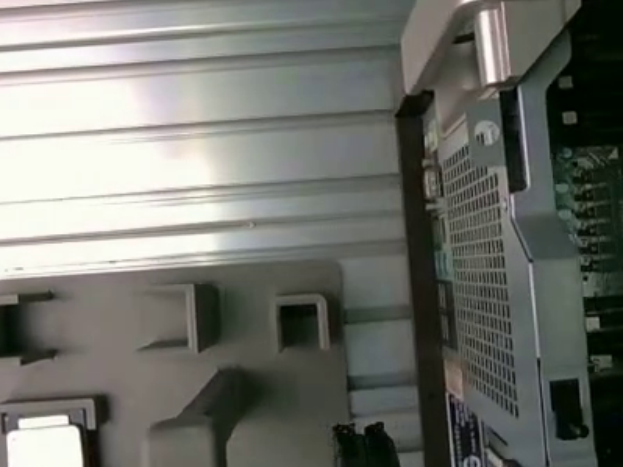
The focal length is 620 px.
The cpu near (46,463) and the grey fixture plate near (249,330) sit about thirteen centimetres from each other.
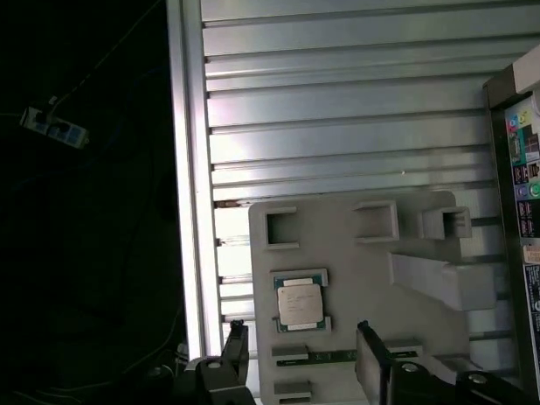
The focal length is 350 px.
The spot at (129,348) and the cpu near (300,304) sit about one hundred five centimetres from each other.
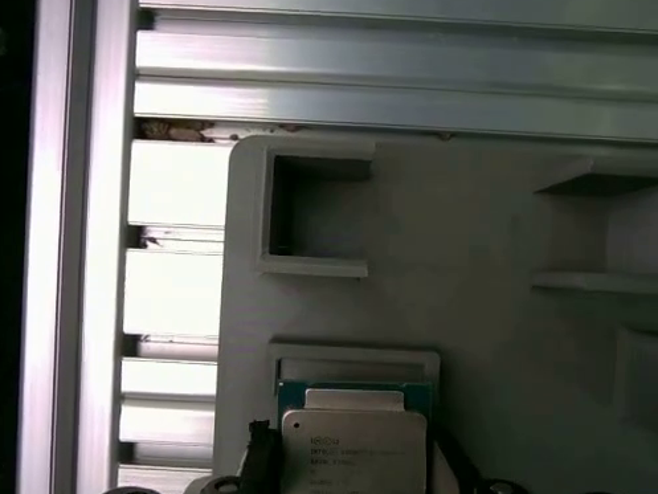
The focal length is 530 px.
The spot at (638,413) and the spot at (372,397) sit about ten centimetres from each other.
